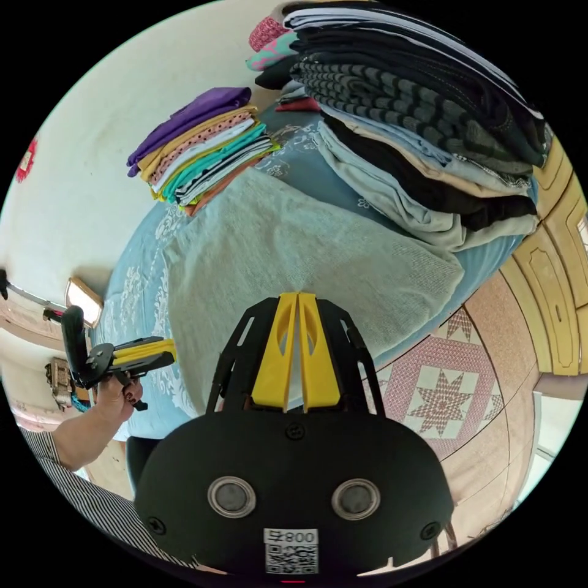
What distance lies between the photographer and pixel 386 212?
20.6 cm

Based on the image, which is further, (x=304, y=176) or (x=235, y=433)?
(x=304, y=176)

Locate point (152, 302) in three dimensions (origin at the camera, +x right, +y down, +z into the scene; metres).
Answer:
(-0.454, 0.009, 0.430)

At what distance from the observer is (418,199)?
145 millimetres

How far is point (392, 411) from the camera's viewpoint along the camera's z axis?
641 mm

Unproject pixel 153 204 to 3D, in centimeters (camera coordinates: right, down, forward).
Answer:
(-81.0, -53.9, 68.1)

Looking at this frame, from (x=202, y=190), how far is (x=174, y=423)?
0.610 meters

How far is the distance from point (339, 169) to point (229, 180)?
331 millimetres

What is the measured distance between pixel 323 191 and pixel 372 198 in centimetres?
11.7

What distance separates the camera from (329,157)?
0.272 metres

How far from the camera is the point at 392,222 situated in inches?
8.91

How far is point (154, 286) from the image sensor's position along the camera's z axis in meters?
0.445

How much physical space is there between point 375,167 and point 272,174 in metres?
0.273

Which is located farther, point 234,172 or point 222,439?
point 234,172

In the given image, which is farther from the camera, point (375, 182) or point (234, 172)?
point (234, 172)

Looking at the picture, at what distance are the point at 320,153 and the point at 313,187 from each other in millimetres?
124

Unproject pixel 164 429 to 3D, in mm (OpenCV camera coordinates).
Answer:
(-348, 341, 292)

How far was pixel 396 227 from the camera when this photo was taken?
0.221 metres

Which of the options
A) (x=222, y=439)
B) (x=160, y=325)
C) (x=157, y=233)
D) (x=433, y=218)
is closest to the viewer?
(x=222, y=439)

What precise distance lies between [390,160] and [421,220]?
89 mm

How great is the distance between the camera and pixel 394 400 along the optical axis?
65.2 centimetres

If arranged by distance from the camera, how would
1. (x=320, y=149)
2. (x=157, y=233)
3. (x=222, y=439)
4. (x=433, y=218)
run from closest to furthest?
(x=222, y=439) → (x=433, y=218) → (x=320, y=149) → (x=157, y=233)

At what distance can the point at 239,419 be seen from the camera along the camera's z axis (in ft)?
0.155
